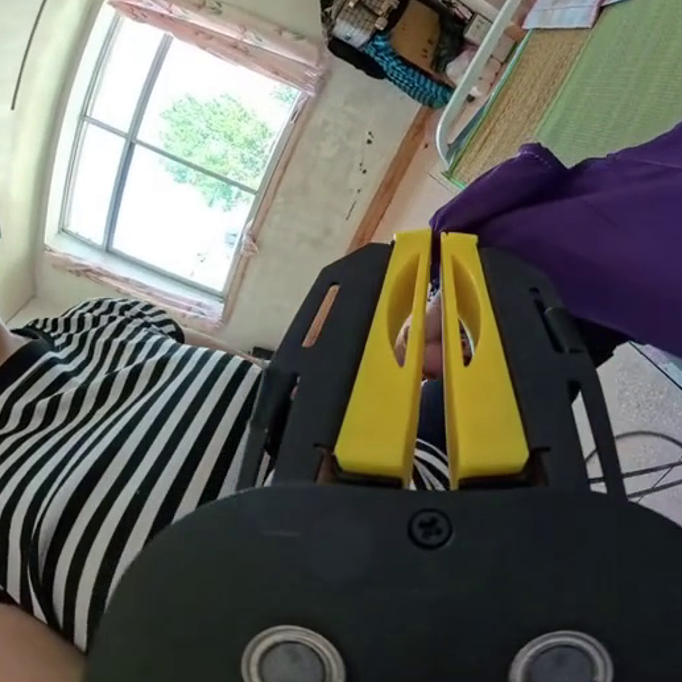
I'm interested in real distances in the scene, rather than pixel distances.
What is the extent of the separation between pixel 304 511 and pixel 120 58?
13.024 ft

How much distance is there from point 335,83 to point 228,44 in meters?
0.925

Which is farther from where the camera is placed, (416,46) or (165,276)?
(165,276)

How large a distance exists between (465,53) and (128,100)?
2.977m

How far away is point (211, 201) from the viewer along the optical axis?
3.221 metres

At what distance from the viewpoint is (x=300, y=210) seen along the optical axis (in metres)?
3.066

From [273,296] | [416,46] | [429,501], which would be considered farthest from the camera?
[273,296]

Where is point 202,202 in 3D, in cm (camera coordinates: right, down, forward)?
(-134.7, -120.1, 323.7)

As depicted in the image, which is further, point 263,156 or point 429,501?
point 263,156

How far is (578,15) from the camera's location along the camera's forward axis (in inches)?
18.53

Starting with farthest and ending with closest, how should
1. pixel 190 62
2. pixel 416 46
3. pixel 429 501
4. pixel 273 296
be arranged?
1. pixel 273 296
2. pixel 190 62
3. pixel 416 46
4. pixel 429 501

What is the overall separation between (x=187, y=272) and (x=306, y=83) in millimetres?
2193

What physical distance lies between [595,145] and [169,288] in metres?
3.815

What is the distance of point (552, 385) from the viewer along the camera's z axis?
68mm

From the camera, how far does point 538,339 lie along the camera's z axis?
0.075 meters

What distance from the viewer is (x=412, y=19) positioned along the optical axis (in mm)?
1640

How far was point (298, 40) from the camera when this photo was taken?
215.5 cm

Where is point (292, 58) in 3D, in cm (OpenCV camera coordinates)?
(-48.4, -203.7, 224.2)

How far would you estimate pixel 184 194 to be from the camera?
3.199 m

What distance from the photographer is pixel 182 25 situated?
83.33 inches

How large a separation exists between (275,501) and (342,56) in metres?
2.877

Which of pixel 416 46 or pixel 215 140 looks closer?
pixel 416 46

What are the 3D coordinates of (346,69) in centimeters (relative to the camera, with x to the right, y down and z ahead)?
(-5.9, -202.8, 232.0)
